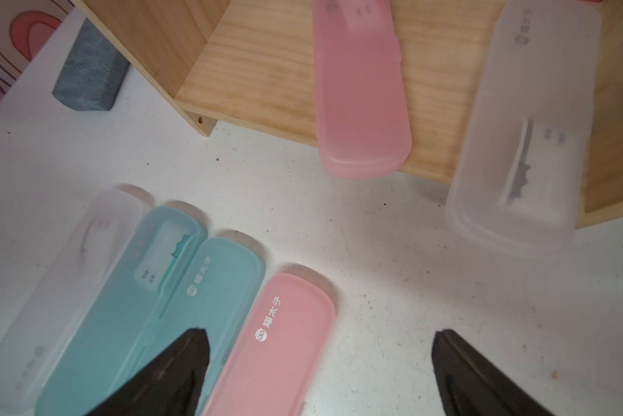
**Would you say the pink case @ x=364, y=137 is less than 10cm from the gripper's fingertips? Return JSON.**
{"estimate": false}

